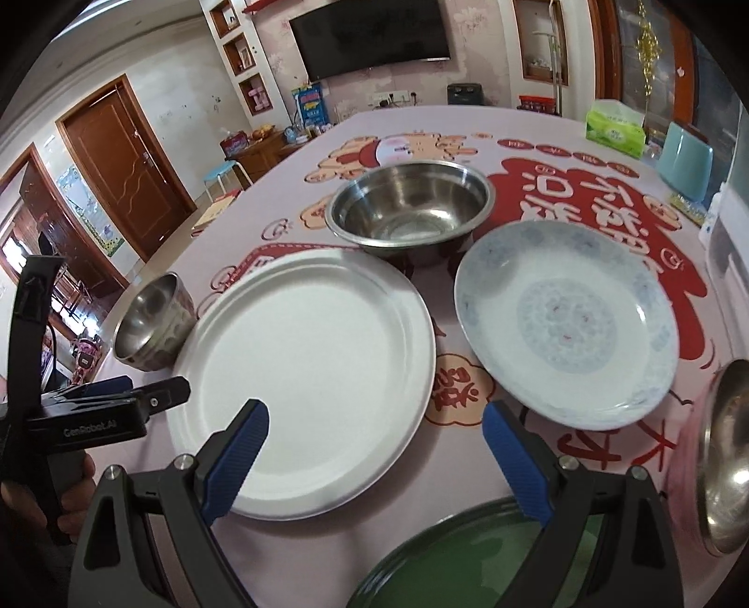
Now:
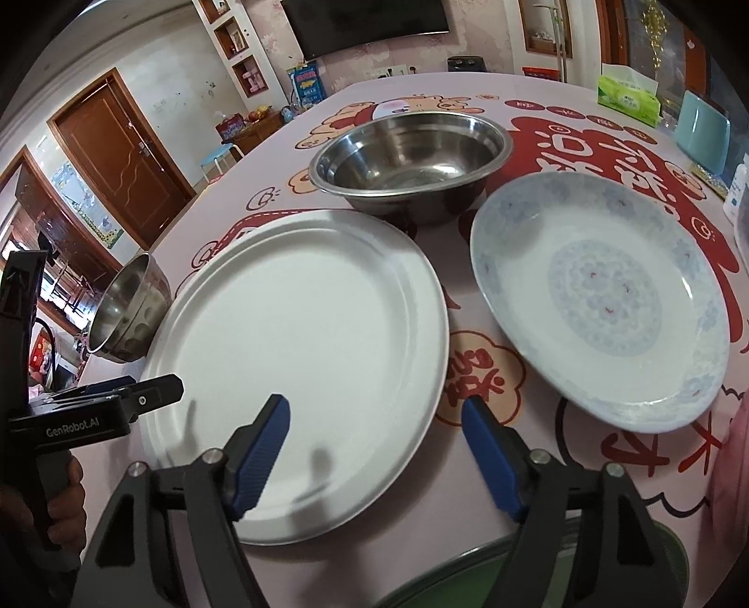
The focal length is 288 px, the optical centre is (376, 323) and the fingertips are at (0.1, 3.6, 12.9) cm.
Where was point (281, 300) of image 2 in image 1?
[299, 325]
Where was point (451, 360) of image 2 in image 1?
[437, 376]
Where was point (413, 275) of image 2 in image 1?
[410, 310]
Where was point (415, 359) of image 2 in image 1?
[410, 375]
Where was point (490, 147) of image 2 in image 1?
[478, 197]
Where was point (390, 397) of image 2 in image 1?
[389, 405]
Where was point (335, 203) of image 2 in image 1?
[344, 243]
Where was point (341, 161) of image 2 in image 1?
[350, 205]
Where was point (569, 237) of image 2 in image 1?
[539, 277]
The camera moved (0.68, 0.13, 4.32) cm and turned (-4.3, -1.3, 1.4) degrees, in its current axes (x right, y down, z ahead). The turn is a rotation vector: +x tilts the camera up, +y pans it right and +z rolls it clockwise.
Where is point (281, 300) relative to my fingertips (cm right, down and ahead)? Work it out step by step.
Same point in image 1: (299, 325)
Lens distortion: small
Corrected for the turn = (299, 325) rotated by (4.3, 1.3, -1.4) degrees = (306, 305)
Disparity in x = 306 - 281 = 25 px
Pixels from centre = 306 - 376 = -70 px
Depth = (focal length × move right - pixels from centre × move ahead) / disparity = (288 × 0.68 - (-70) × 4.32) / 25 = (195.84 - (-302.4)) / 25 = 498.24 / 25 = 19.9 cm
Right of the camera ≈ -6.8 cm
Down from the camera ≈ -1.6 cm
From the fingertips = (right, down, depth) - fingertips = (-6.8, -1.6, 19.9) - (0.1, 3.6, 12.9) = (-6.9, -5.2, 7.0) cm
Between the fingers? no
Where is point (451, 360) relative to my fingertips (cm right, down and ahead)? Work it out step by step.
Same point in image 1: (437, 376)
Lens distortion: small
Corrected for the turn = (437, 376) rotated by (4.3, 1.3, -1.4) degrees = (444, 353)
Disparity in x = 444 - 451 = -7 px, too small to triangulate
Estimated depth ≈ 13.9 cm
Right of the camera = (x - centre x) × depth / focal length = (451 - 376) × 13.9 / 288 = 3.6 cm
Down from the camera = (y - centre y) × depth / focal length = (360 - 323) × 13.9 / 288 = 1.8 cm
From the fingertips = (right, down, depth) - fingertips = (3.6, 1.8, 13.9) - (0.1, 3.6, 12.9) = (3.5, -1.8, 1.0) cm
Between the fingers? maybe
